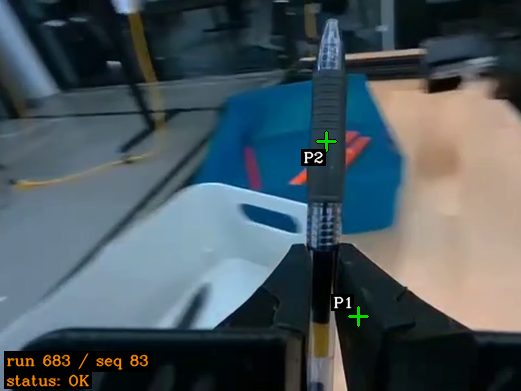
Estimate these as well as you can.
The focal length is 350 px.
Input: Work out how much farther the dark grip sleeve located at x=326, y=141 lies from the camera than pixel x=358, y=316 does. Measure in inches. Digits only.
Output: 0.8
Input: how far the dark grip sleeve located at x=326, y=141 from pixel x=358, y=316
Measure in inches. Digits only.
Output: 1.8
